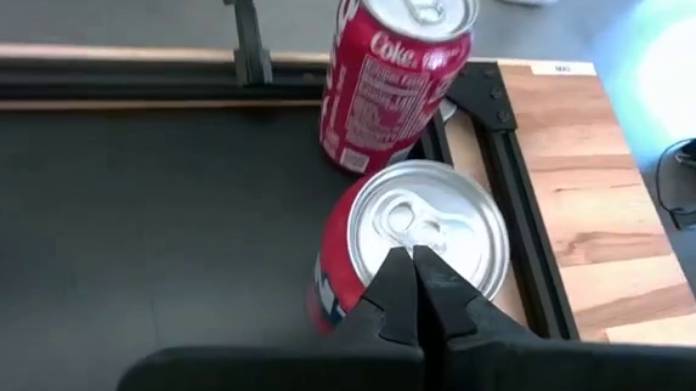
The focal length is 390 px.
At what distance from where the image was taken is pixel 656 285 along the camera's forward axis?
27.3 cm

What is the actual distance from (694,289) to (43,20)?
6.764 feet

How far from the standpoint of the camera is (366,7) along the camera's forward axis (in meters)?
0.165

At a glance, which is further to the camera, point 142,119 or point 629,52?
point 629,52

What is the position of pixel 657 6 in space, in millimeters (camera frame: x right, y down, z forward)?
(1418, -865, 1724)

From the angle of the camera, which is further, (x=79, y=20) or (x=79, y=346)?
(x=79, y=20)

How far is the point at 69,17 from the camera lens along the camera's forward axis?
1153 millimetres

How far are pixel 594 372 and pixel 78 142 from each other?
0.961 ft

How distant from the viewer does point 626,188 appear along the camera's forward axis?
0.992ft

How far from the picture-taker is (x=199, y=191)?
0.252 m

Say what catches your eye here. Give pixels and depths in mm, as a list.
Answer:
- red silver-topped soda can (457, 237): 129 mm

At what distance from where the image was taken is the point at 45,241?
8.85 inches

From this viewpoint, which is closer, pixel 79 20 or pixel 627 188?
pixel 627 188

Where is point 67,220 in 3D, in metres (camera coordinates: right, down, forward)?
(-0.162, 0.014, 0.231)

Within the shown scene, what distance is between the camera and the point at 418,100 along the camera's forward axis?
0.619ft

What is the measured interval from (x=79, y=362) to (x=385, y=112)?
0.203 metres

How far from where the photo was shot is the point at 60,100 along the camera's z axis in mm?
256

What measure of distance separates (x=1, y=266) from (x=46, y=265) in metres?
0.021
